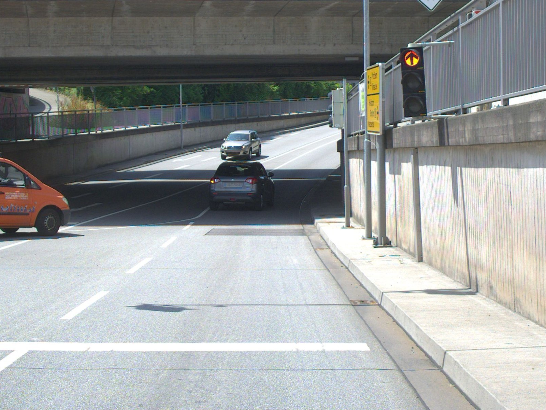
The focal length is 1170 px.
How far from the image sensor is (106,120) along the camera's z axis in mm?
64115

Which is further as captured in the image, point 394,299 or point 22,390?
point 394,299

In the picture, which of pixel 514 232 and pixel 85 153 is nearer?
pixel 514 232

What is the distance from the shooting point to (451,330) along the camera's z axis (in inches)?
410

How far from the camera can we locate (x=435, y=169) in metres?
17.3

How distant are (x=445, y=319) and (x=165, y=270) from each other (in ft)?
26.0

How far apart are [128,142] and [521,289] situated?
188ft

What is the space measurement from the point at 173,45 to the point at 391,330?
83.7 feet

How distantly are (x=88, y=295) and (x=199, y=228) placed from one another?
14.8 m

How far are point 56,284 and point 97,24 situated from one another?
67.1ft

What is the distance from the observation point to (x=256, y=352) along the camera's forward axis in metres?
10.2

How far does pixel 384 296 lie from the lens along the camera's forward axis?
1484cm

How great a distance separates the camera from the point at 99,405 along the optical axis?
25.6ft

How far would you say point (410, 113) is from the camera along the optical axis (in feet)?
69.0

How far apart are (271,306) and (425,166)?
5.20 meters

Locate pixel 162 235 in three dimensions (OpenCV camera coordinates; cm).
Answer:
(-255, 69, 2698)

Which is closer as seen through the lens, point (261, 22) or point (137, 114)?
point (261, 22)

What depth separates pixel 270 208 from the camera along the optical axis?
125ft

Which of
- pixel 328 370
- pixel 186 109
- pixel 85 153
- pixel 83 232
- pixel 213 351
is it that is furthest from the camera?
pixel 186 109

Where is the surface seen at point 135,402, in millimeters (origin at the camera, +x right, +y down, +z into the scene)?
(-933, 1334, 7959)

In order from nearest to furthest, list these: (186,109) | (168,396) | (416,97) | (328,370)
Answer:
1. (168,396)
2. (328,370)
3. (416,97)
4. (186,109)

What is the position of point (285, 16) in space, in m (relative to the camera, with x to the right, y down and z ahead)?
(0.38, -5.84, 36.47)

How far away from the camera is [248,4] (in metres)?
34.6
